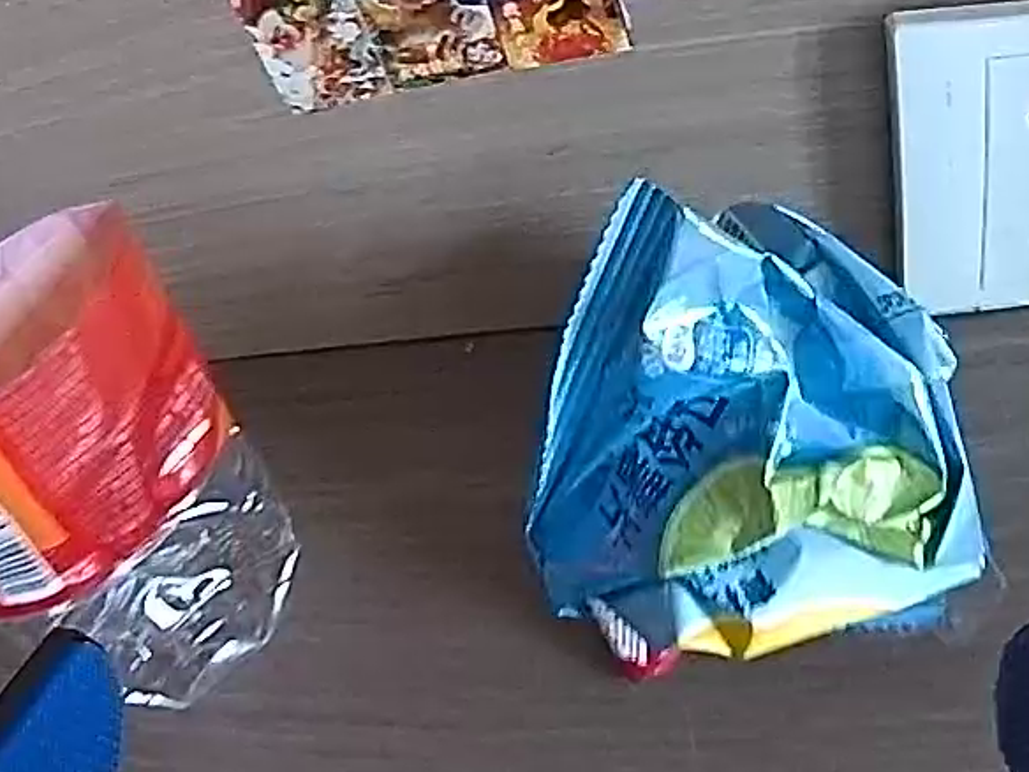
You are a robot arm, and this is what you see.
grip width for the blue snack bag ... 0.075m
